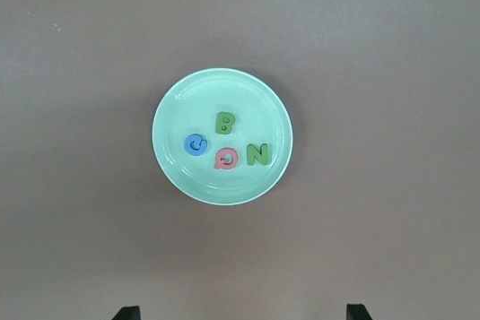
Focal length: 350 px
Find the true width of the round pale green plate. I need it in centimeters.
19.7 cm
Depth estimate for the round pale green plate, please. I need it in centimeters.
49.7 cm
